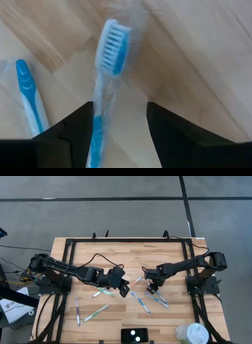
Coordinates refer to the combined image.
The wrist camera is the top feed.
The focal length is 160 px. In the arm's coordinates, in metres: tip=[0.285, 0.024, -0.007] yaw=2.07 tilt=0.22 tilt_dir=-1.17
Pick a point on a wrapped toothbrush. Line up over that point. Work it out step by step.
Wrapped toothbrush: pixel (107, 66)
Going straight down, the gripper lands at: (121, 105)
Offset right in the picture ≈ -0.009 m
Offset up in the picture ≈ 0.030 m
Picture right, in the arm's axes = (cos(yaw), sin(yaw)) = (cos(2.07), sin(2.07)) = (-0.479, 0.878)
Picture up, in the arm's axes = (-sin(yaw), cos(yaw)) = (-0.878, -0.479)
Move = offset right · picture right + offset up · picture up = -0.009 · (-0.479, 0.878) + 0.030 · (-0.878, -0.479) = (-0.022, -0.022) m
Goal = tip + move = (0.285, 0.024) + (-0.022, -0.022) = (0.263, 0.002) m
Distance to move = √((-0.022)² + (-0.022)²) = 0.031 m
Lined up to begin with (within 0.02 m)? 0.031 ≥ 0.02, so no
